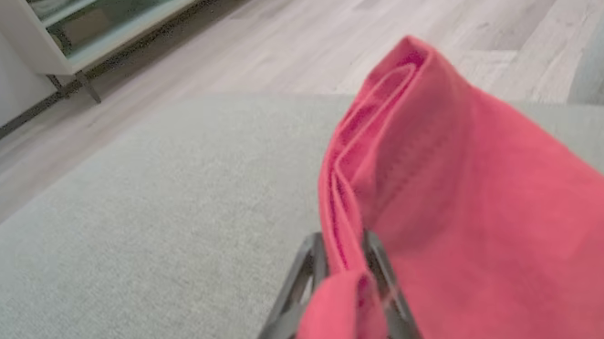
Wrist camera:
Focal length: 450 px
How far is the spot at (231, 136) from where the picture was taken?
15.7 in
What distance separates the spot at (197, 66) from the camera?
71.2 in
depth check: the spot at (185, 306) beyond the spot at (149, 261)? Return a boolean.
false
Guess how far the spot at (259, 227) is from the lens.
10.5 in
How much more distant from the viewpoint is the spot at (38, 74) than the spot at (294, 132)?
65.8 in
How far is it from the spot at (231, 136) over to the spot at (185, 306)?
7.5 in
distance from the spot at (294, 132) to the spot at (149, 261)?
5.9 in
